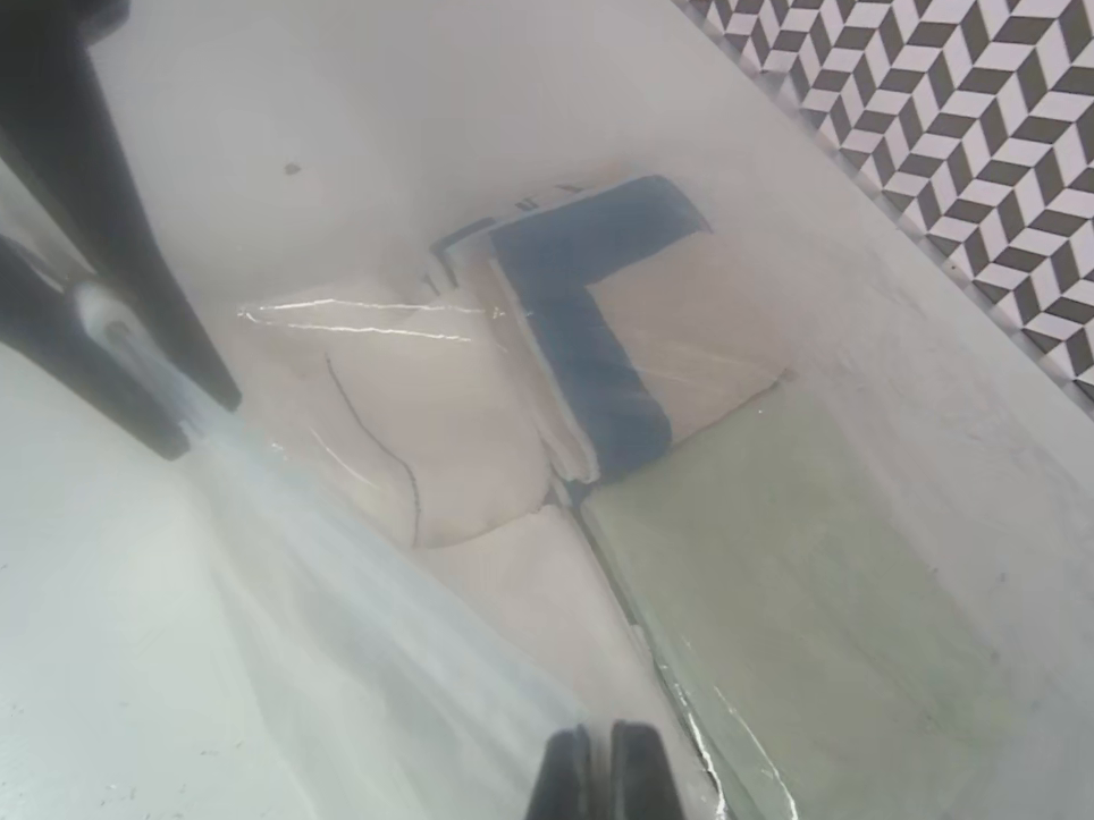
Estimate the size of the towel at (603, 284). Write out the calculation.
True span ≈ 17.6 cm
Endpoints: (558, 200), (685, 438)
Apparent span = sqrt((685 - 558)^2 + (438 - 200)^2) = 270 px
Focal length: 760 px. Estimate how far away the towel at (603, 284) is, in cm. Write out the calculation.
Depth = focal length * true span / apparent span = 760 * 17.6 / 270 = 49.5 cm
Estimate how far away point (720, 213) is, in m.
0.58
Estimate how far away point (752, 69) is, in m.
0.65
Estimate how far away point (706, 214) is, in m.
0.57
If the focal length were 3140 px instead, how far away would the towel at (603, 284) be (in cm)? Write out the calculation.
Depth = focal length * true span / apparent span = 3140 * 17.6 / 270 = 204.7 cm
